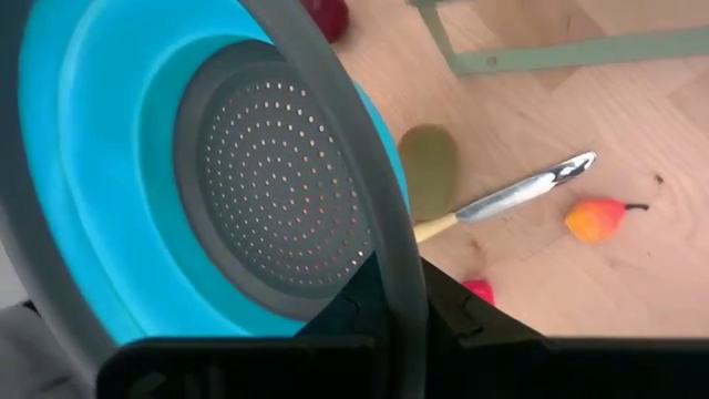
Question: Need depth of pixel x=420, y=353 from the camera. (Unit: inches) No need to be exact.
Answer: It's roughly 3 in from the lens.

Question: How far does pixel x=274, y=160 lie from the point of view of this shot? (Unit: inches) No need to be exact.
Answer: The depth is 6 in.

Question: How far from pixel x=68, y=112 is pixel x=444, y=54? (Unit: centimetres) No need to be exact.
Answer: approx 22 cm

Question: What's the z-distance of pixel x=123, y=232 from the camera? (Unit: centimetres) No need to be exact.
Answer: Around 17 cm.

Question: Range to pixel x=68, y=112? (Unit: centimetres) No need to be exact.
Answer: Roughly 15 cm from the viewpoint.

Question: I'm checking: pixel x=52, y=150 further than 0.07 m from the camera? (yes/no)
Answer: yes

